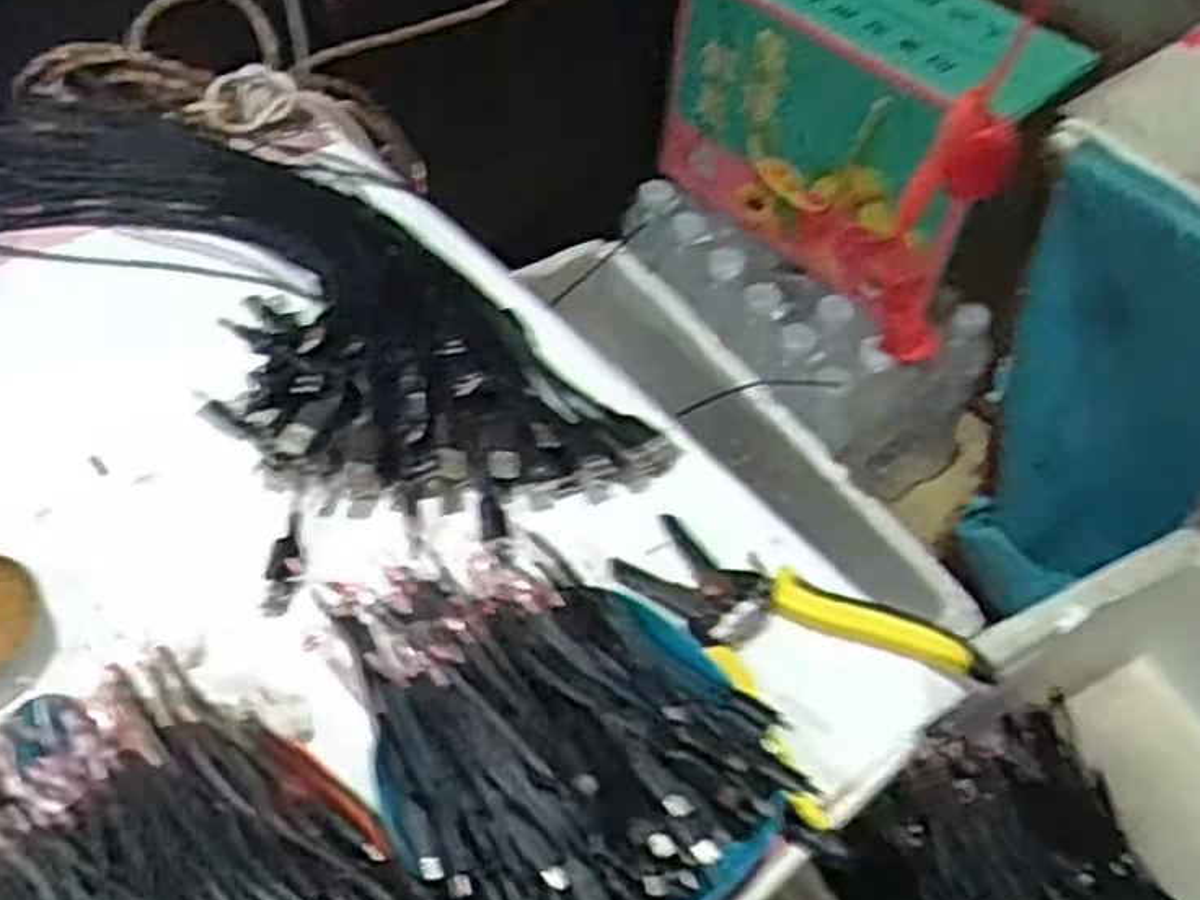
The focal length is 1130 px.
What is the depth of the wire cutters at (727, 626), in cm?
49.7
